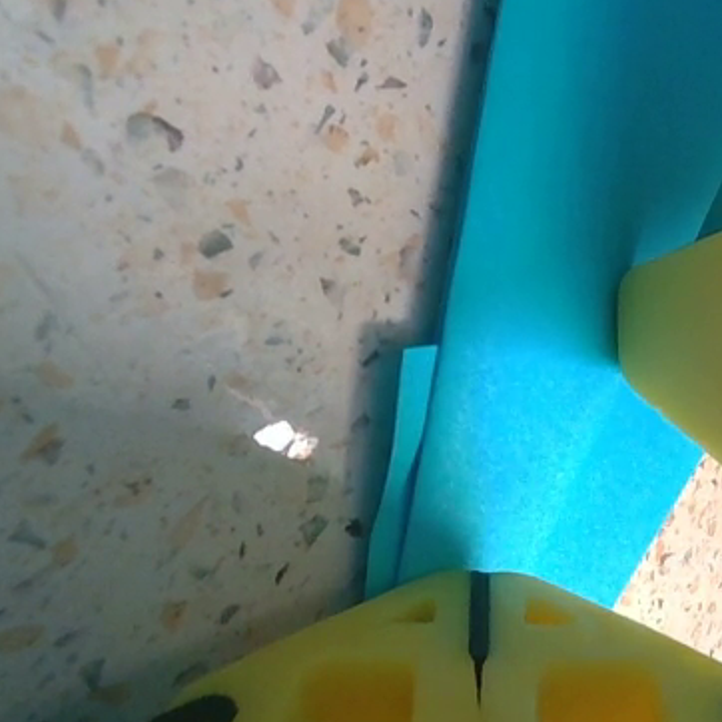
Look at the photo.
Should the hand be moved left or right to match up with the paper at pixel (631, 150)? Confirmed: right.
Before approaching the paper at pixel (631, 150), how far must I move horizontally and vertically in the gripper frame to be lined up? Shift 2.0 centimeters right and 4.7 centimeters up.
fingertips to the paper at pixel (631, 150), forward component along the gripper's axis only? Around 3.7 centimeters to go.
